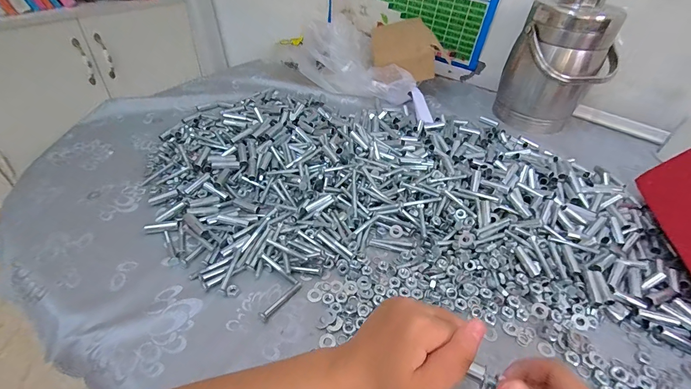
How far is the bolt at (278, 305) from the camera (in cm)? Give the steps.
Endpoints: (261, 319), (301, 284)
True span ~ 5.8 cm
Span in pixels = sqrt((301 - 261)**2 + (319 - 284)**2) = 53 px
Focal length ~ 330 px
Depth = focal length * true span / span in pixels = 330 * 5.8 / 53 = 36.1 cm
